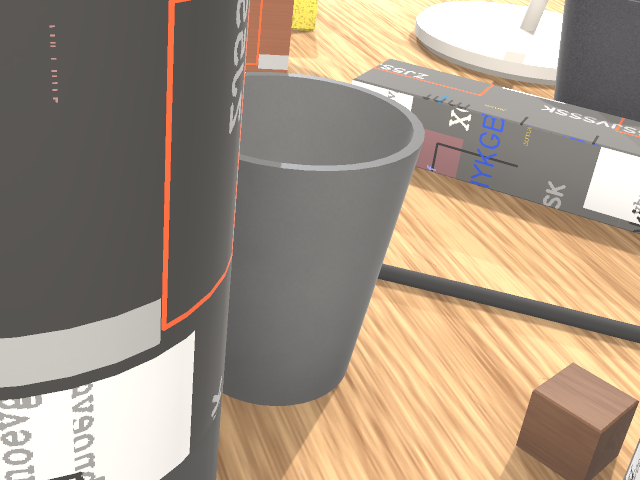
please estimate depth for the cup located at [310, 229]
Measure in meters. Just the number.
0.202
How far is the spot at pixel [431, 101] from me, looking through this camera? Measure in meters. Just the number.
0.384
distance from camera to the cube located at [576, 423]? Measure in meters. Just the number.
0.218
